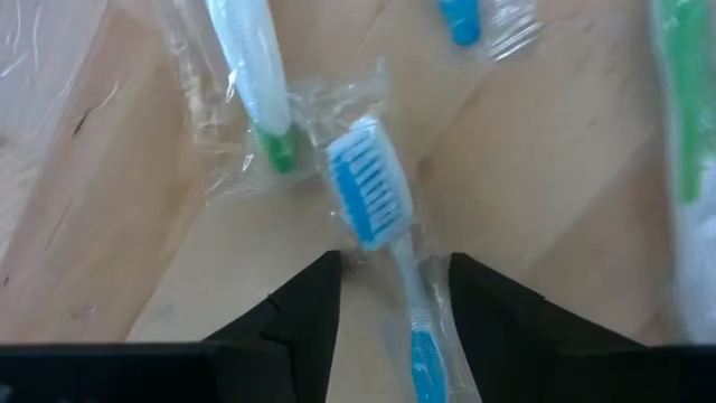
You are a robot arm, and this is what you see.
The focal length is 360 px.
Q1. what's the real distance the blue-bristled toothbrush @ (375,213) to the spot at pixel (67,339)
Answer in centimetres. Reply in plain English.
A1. The estimated distance from the spot at pixel (67,339) to the blue-bristled toothbrush @ (375,213) is 11.3 centimetres.

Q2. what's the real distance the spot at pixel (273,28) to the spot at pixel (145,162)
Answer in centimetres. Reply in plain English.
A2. The estimated distance from the spot at pixel (145,162) to the spot at pixel (273,28) is 5.0 centimetres.

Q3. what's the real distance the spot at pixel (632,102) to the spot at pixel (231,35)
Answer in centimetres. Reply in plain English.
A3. The estimated distance from the spot at pixel (231,35) to the spot at pixel (632,102) is 10.3 centimetres.

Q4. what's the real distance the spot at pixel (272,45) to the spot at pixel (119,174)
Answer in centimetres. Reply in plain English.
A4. The estimated distance from the spot at pixel (119,174) to the spot at pixel (272,45) is 5.6 centimetres.

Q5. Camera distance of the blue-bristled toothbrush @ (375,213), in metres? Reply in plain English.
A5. Measured from the camera, the blue-bristled toothbrush @ (375,213) is 0.098 metres away.

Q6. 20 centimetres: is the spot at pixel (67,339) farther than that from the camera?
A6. No

